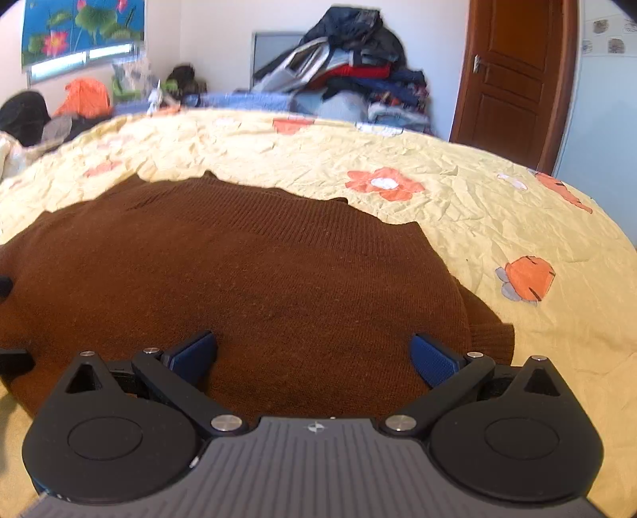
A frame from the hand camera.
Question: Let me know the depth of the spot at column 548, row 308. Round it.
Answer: ~7 in

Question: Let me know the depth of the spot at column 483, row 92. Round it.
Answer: ~73 in

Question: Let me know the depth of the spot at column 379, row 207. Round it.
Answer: ~12 in

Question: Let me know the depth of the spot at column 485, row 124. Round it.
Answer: ~79 in

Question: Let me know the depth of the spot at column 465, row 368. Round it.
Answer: ~3 in

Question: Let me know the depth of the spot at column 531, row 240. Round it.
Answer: ~10 in

